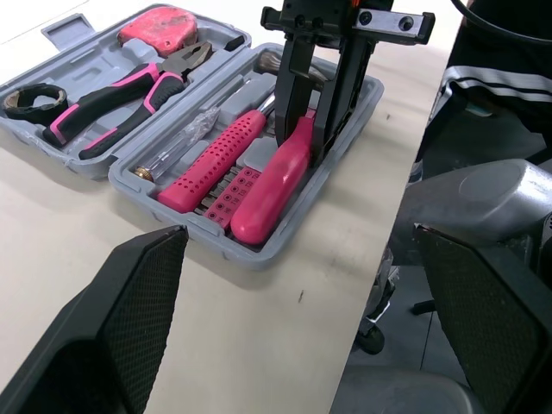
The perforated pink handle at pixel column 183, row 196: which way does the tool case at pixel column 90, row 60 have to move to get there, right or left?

Right

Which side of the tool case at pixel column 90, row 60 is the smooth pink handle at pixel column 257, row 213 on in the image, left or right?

Right

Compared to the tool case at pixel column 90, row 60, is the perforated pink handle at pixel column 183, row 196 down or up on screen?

Down

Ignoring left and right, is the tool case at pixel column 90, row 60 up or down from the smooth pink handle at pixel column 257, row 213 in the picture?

Up

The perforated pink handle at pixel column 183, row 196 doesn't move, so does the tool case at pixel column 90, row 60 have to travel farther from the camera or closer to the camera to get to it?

Closer

